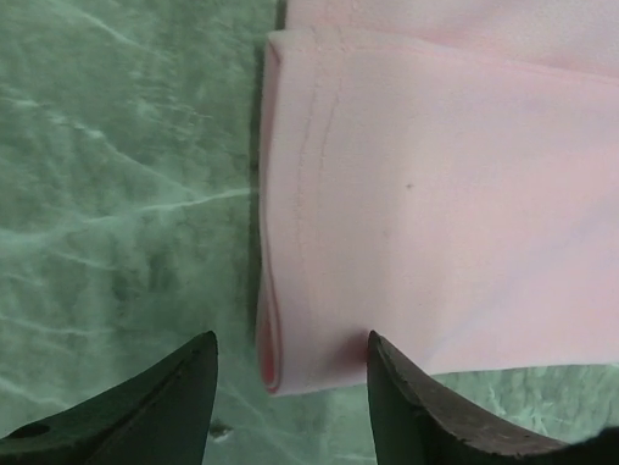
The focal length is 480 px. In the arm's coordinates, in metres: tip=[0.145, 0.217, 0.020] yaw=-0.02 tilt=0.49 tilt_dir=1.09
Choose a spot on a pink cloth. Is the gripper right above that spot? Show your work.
Pink cloth: at (474, 203)
Spot straight below the gripper: (289, 346)
Error right in the image ≈ 0.062 m
Error up in the image ≈ 0.039 m
Image right, in the arm's axes = (cos(yaw), sin(yaw)) = (cos(-0.02), sin(-0.02)) = (1.000, -0.020)
Image up, in the arm's axes = (-sin(yaw), cos(yaw)) = (0.020, 1.000)
Move = error right · image right + error up · image up = 0.062 · (1.000, -0.020) + 0.039 · (0.020, 1.000) = (0.063, 0.038) m
Goal = tip + move = (0.145, 0.217) + (0.063, 0.038) = (0.208, 0.255) m
Length of the move = √(0.063² + 0.038²) = 0.074 m
Lined up (within 0.02 m)? 0.074 ≥ 0.02, so no
